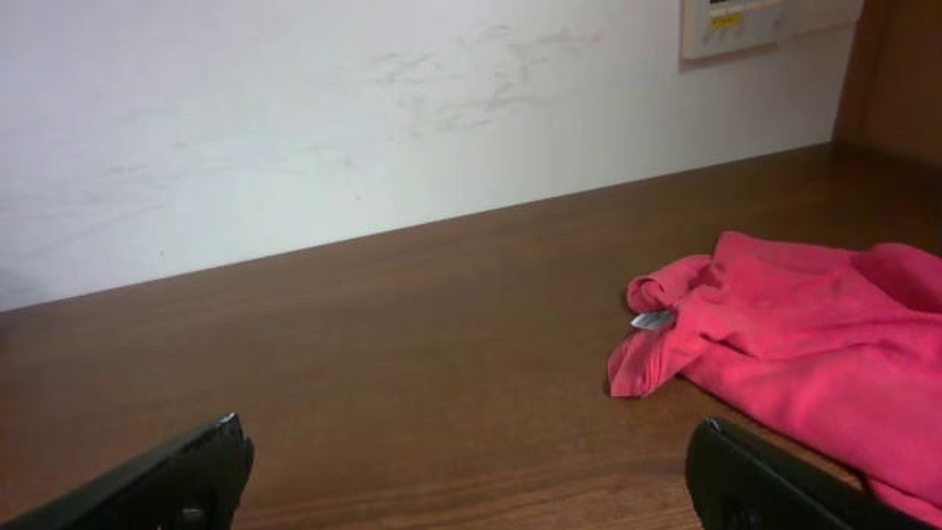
* **the red cloth at x=802, y=336 left-right offset from the fingertips:** 217 mm to the right
* **gripper approach distance the red cloth at x=802, y=336:** 190 mm
